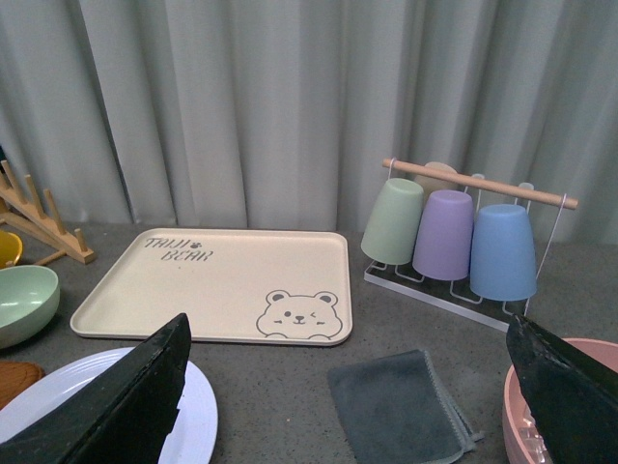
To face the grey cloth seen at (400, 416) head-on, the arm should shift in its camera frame down.
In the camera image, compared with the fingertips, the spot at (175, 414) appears lower.
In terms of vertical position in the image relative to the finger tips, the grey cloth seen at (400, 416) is further down.
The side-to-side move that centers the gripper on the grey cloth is 8 cm to the right.
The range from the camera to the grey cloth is 39 cm.
